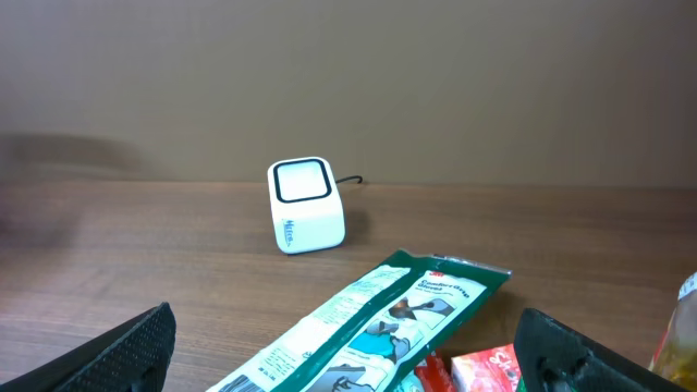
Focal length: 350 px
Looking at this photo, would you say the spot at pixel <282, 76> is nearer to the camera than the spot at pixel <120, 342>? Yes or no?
No.

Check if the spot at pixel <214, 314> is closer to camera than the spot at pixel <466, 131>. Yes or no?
Yes.

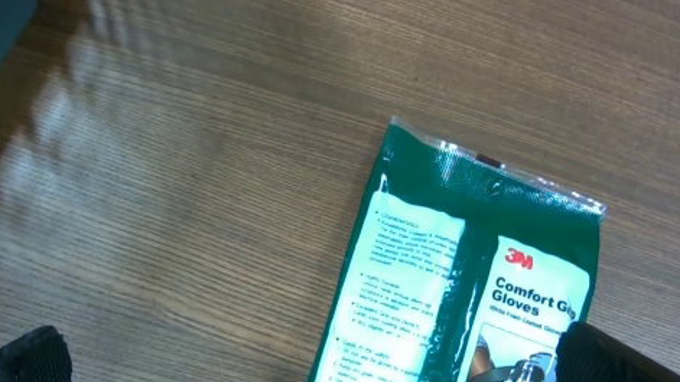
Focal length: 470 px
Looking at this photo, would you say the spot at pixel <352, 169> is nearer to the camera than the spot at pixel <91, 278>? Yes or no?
No.

